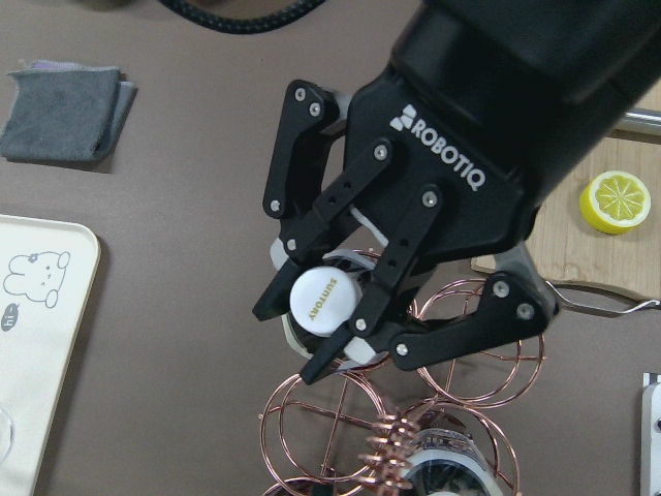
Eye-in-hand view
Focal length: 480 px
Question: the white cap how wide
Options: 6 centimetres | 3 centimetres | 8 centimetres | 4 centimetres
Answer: 3 centimetres

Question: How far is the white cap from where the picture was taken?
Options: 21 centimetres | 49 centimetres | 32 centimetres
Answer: 21 centimetres

